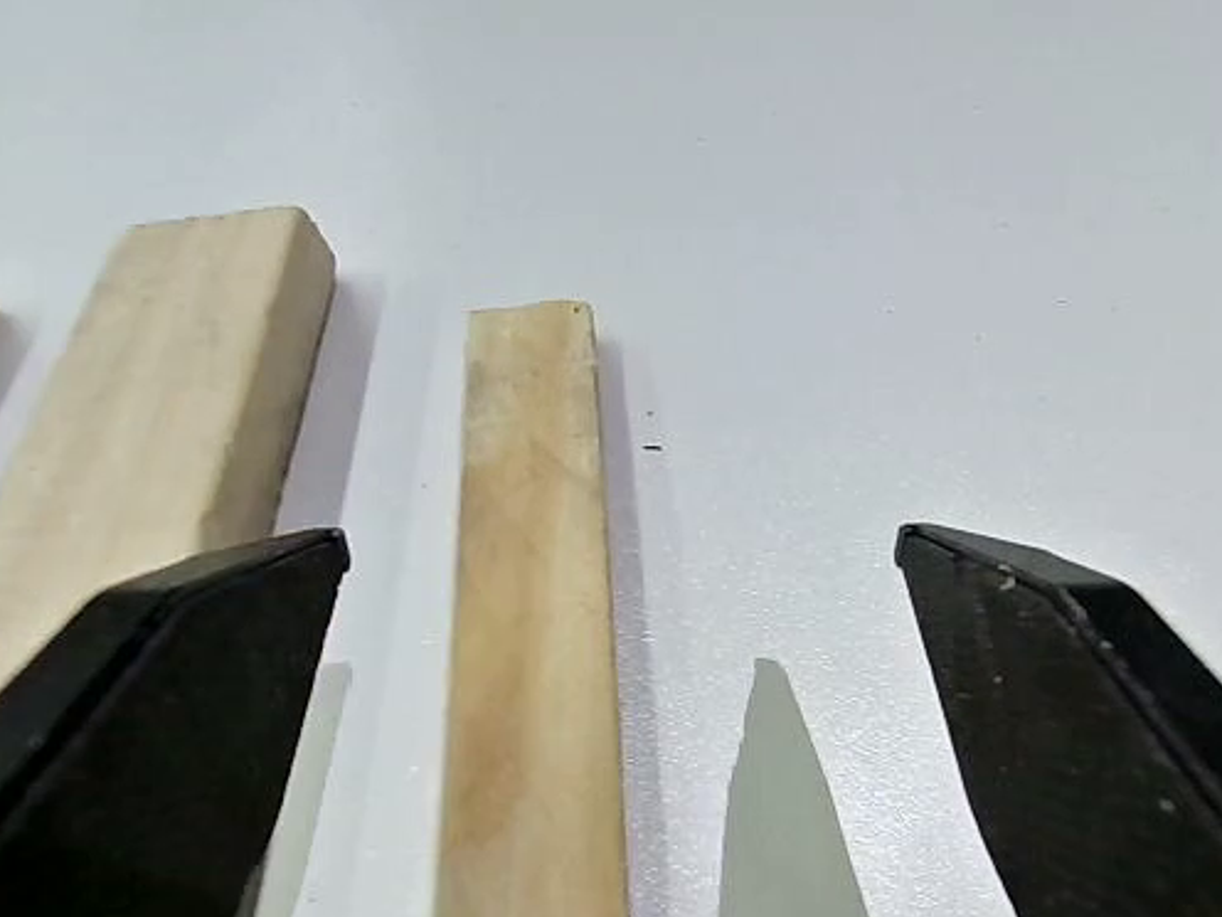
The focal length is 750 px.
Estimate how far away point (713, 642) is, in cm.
12.9
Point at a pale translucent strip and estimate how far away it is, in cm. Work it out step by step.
Pixel: (789, 868)
Endpoints: (723, 860), (851, 860)
Apparent span = 851 - 723 = 128 px
Actual span ≈ 1.9 cm
Depth = focal length · actual span / apparent span = 750 · 1.9 / 128 = 11.1 cm
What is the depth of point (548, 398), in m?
0.15
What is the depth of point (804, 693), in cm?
12.4
